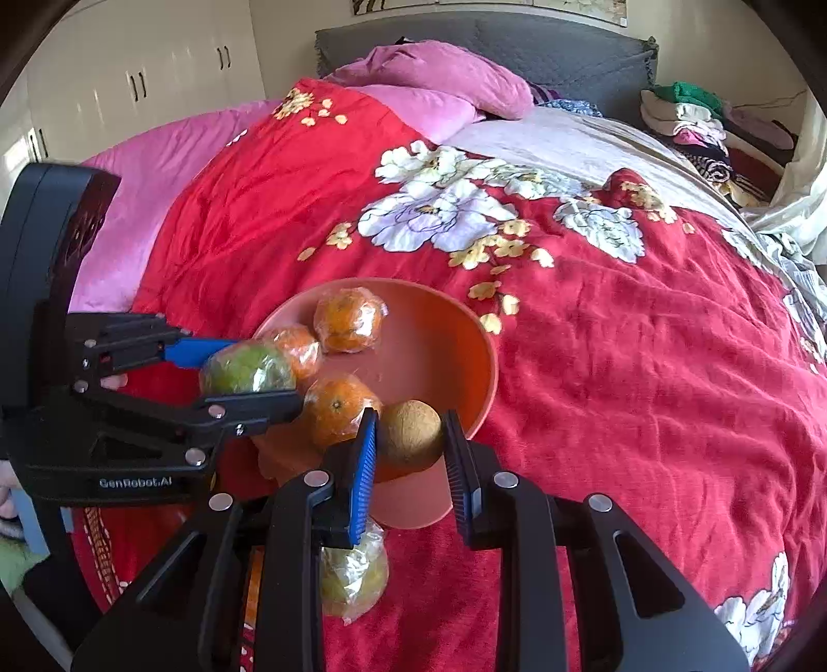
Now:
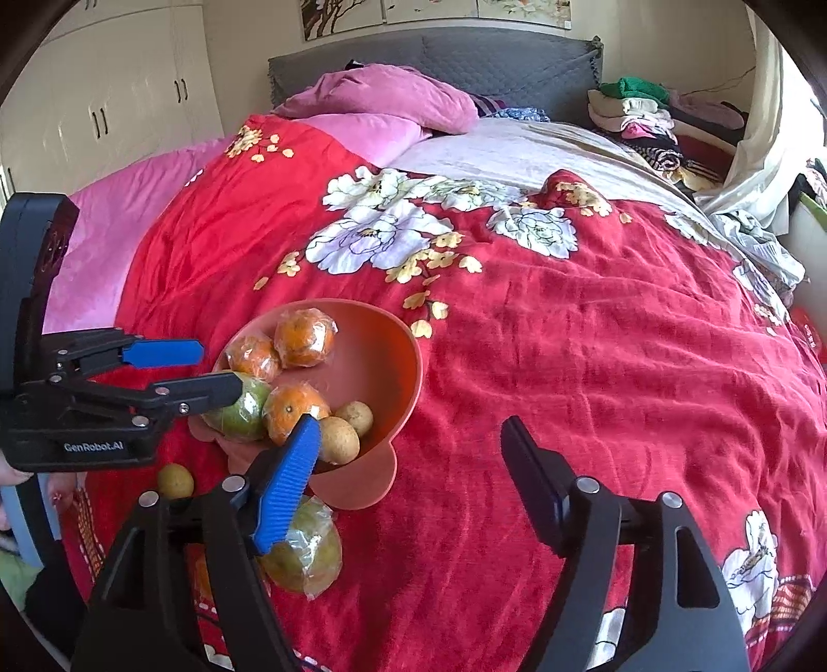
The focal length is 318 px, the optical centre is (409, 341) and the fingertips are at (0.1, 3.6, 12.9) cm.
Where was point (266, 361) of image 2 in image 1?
[310, 348]
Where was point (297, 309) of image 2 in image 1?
[343, 287]
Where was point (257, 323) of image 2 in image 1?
[299, 299]
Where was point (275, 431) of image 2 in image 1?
[323, 431]
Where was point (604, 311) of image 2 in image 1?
[673, 327]
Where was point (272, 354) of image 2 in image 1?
[313, 337]
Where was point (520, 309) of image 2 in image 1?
[594, 314]
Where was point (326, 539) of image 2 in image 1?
[375, 563]
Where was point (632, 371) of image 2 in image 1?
[700, 396]
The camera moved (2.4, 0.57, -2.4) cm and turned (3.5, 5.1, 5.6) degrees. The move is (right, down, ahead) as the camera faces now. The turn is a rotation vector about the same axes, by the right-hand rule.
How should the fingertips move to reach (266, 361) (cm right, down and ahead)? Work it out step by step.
In image 1: (310, 348)
Lens distortion: too large to triangulate
Depth by eye ≈ 20.3 cm
Right of the camera ≈ -9.8 cm
Down from the camera ≈ 1.4 cm
From the fingertips = (right, down, depth) − fingertips = (-9.8, 1.4, 20.3) − (0.1, 3.6, 12.9) = (-9.9, -2.2, 7.4) cm
Between the fingers? no
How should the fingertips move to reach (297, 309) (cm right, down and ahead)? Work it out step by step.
In image 1: (343, 287)
Lens distortion: too large to triangulate
Depth by eye ≈ 23.8 cm
Right of the camera ≈ -8.7 cm
Down from the camera ≈ -2.5 cm
From the fingertips = (right, down, depth) − fingertips = (-8.7, -2.5, 23.8) − (0.1, 3.6, 12.9) = (-8.8, -6.1, 10.9) cm
Between the fingers? no
